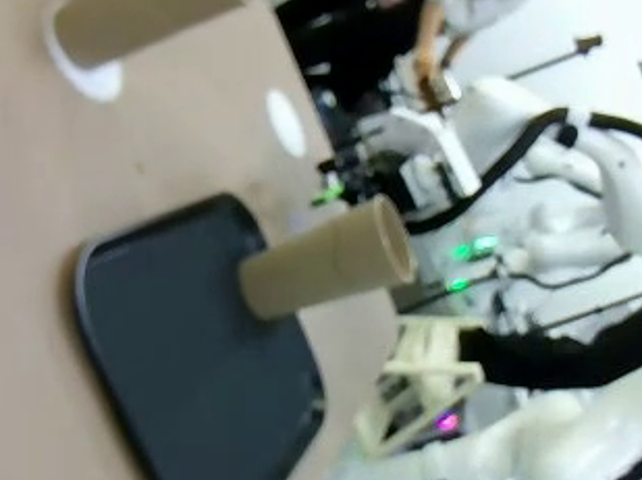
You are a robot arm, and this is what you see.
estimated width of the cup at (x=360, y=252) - 6.9 centimetres
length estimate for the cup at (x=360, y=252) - 17.0 centimetres
